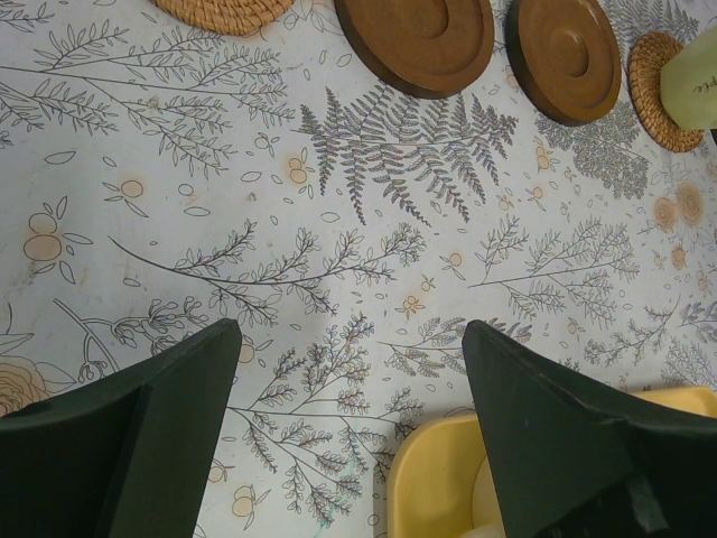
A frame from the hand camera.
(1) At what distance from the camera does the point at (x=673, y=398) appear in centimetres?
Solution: Around 33.5cm
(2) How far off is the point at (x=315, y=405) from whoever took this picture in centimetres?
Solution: Around 21.7cm
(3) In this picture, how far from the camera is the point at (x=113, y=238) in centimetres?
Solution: Around 18.7cm
